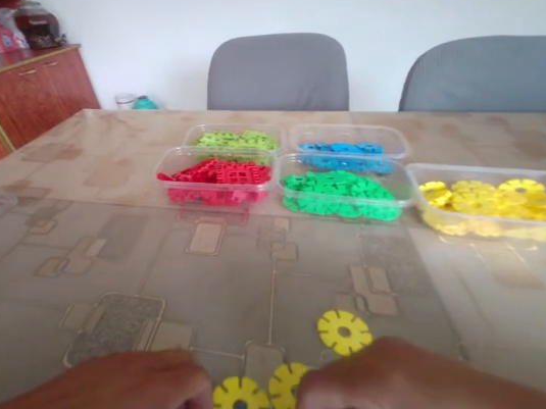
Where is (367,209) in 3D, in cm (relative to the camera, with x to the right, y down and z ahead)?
(10.9, 0.4, 42.7)

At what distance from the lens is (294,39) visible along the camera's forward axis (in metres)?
0.810

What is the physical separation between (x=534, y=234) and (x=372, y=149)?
0.219 m

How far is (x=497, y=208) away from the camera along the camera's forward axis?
0.404 meters

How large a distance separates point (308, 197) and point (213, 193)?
4.66 inches

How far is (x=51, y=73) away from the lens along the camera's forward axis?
128.2 cm

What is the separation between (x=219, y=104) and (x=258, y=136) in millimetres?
511

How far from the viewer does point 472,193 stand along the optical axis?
1.374 feet

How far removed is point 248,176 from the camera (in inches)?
16.34

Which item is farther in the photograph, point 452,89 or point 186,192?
point 452,89

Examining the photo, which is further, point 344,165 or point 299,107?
point 299,107

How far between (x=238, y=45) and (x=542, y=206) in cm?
79.5

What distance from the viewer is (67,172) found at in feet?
1.613

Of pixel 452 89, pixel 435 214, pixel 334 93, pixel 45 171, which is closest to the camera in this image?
pixel 435 214

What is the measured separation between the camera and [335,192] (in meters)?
0.430

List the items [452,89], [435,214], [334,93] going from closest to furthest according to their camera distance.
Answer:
[435,214], [452,89], [334,93]

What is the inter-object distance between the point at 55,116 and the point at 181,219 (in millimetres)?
1401

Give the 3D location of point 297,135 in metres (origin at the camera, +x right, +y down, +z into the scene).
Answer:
(0.040, -0.147, 0.523)

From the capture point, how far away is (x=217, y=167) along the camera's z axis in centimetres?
42.5

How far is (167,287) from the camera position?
1.136 feet

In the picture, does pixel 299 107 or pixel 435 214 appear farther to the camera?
pixel 299 107

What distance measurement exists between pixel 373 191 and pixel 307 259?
5.66 inches

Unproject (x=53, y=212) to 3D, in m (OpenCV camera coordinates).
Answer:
(-0.299, 0.019, 0.417)
